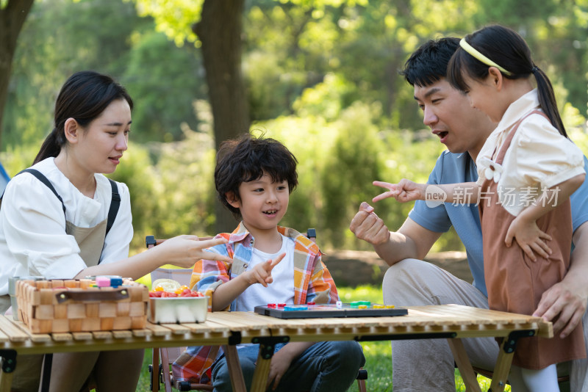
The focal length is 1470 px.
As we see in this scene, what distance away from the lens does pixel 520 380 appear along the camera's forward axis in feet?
18.0

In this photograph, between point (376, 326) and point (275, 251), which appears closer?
point (376, 326)

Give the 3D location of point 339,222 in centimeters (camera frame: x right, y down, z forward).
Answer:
(76, 45, 2454)

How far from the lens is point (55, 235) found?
18.4 feet

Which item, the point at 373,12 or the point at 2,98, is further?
the point at 373,12

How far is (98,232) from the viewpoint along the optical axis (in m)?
6.33

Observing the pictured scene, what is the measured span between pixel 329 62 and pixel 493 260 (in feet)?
153

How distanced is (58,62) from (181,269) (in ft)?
110

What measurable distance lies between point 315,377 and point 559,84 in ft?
62.1

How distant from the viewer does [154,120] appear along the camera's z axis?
56446 millimetres

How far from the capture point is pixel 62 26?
178 ft

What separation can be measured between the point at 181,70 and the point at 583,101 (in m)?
18.5

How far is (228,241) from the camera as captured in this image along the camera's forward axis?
630cm

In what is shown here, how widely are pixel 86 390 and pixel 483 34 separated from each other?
2.09m

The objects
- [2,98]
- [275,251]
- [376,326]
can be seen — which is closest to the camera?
[376,326]

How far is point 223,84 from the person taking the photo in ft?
56.1

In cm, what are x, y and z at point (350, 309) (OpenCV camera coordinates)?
(19, 38, 489)

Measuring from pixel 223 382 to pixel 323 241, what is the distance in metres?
19.2

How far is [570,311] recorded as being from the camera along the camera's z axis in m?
5.19

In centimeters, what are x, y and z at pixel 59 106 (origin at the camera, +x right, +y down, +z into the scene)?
(-104, -40, 654)

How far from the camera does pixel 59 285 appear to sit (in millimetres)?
4661

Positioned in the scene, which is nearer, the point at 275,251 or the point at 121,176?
the point at 275,251

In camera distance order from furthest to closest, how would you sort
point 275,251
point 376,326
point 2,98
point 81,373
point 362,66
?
point 362,66 → point 2,98 → point 275,251 → point 81,373 → point 376,326
